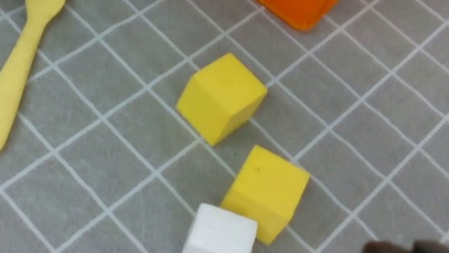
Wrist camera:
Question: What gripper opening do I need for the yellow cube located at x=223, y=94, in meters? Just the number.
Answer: 0.049

